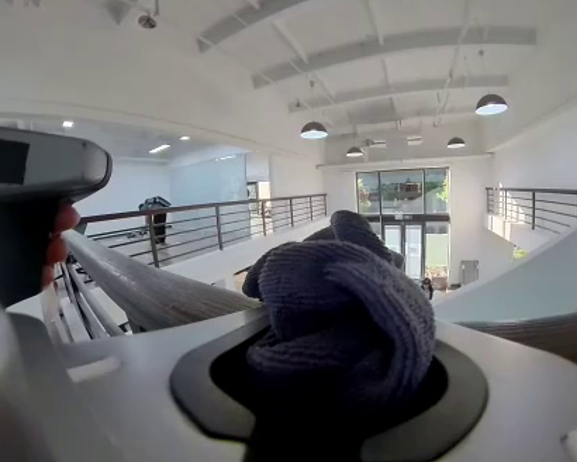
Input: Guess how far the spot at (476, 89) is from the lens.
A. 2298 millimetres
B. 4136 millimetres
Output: A. 2298 millimetres
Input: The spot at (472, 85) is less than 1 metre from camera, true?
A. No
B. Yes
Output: A. No
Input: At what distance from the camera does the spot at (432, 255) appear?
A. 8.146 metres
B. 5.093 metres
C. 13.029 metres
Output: B. 5.093 metres
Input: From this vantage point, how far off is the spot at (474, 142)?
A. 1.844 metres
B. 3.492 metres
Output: B. 3.492 metres
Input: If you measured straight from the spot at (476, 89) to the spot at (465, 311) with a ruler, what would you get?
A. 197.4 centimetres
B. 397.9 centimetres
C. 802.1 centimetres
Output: B. 397.9 centimetres
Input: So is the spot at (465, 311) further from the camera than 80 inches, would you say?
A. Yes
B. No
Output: B. No
